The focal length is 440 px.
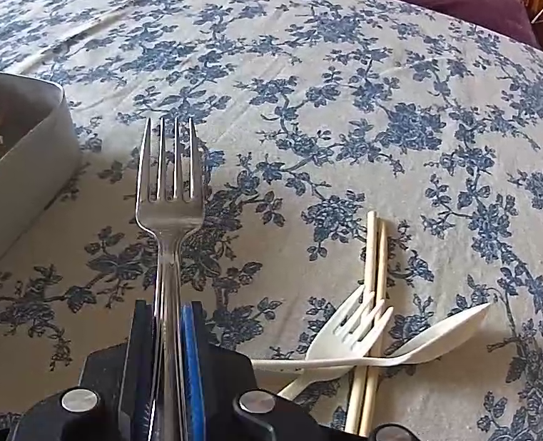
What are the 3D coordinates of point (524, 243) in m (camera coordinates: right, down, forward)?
(0.172, 0.016, 0.260)

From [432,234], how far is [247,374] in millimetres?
196

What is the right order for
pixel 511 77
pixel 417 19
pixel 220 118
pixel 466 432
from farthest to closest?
pixel 417 19 > pixel 511 77 > pixel 220 118 > pixel 466 432

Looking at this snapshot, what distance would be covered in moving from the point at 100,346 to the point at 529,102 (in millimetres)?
432

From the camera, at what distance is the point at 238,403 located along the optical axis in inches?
3.20

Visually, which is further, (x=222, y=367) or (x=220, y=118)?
(x=220, y=118)

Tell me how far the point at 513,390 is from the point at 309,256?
0.455 ft

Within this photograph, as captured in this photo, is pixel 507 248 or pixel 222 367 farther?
pixel 507 248

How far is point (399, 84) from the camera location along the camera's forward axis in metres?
0.369

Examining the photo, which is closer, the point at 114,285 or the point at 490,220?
the point at 114,285

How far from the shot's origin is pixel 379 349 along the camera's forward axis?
0.204 m

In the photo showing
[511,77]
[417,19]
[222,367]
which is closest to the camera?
[222,367]

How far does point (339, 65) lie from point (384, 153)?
0.121 meters

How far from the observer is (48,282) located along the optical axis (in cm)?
21.4

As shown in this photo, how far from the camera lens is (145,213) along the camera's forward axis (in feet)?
0.473

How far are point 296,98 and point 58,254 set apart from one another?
0.215 metres

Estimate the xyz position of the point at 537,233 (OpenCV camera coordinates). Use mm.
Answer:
(189, 10, 267)

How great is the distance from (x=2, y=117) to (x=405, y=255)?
0.285 m

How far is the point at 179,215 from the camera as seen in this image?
0.484ft

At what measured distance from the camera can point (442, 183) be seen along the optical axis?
0.290 meters

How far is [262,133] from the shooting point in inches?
12.13

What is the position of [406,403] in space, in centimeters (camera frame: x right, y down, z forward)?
(6.8, 8.5, 19.0)

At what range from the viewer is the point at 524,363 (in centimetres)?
20.6
